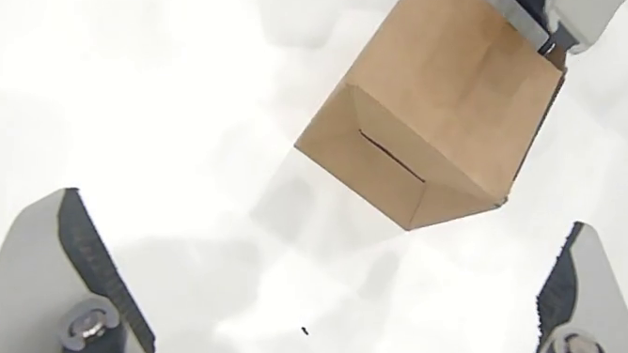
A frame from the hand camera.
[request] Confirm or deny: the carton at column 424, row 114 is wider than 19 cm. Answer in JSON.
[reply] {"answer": false}
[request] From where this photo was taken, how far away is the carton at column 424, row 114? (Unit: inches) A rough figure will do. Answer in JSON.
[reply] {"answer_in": 7}
